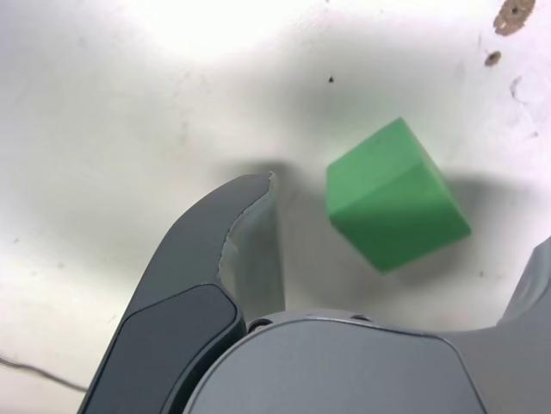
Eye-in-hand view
Between pixel (186, 63) and pixel (160, 154), the one that lies farther from the camera is pixel (160, 154).
Pixel (160, 154) and pixel (380, 203) sit about 11.0 cm from each other.
The depth of pixel (284, 216) exceeds that of pixel (380, 203) by 6.3 cm.
The distance between the lens and pixel (27, 34) is 14.0 cm.
Measured point to point, pixel (137, 313) and pixel (186, 63) are 10.7 cm apart.
